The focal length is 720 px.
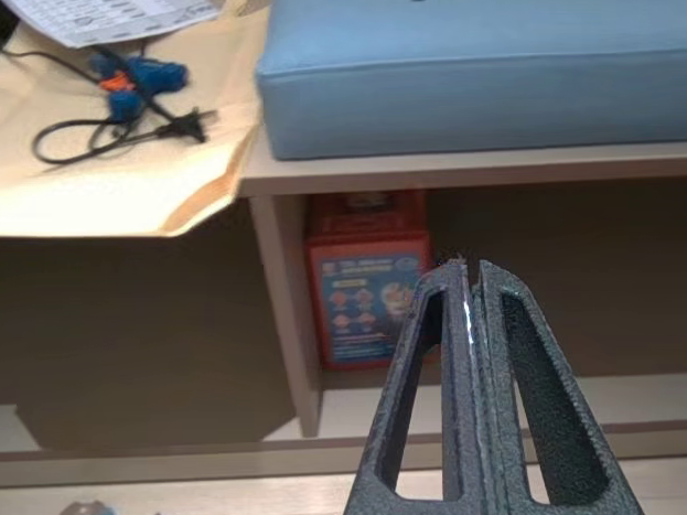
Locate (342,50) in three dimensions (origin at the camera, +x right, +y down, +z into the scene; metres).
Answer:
(0.002, -0.162, 0.579)

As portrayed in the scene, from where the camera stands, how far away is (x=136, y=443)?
849mm

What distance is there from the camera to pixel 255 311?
989 millimetres

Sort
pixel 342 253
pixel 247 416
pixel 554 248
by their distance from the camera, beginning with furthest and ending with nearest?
pixel 554 248
pixel 247 416
pixel 342 253

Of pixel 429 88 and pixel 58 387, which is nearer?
pixel 429 88

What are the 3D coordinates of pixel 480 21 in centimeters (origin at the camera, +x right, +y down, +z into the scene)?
(11.3, -19.0, 58.8)

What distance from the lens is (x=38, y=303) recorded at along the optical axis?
1048mm

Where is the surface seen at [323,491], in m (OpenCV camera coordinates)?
(-0.022, 0.280, 0.846)

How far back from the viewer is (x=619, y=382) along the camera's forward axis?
2.748 feet

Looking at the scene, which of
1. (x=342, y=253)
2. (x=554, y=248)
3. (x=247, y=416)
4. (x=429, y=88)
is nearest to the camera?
(x=429, y=88)

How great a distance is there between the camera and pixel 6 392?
3.047ft

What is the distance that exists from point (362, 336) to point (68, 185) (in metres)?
0.384

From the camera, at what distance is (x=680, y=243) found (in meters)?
1.013

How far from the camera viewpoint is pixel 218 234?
112.6 cm

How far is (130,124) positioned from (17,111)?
0.127 m

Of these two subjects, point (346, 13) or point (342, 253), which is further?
point (342, 253)

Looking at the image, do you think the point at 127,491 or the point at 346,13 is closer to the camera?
the point at 346,13

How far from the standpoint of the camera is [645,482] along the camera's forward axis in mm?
803

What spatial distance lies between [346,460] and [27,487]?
397mm

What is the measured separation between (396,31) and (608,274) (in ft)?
1.811

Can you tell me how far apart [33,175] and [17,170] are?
1.8 cm

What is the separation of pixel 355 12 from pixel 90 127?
10.44 inches

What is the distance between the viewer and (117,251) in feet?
3.662
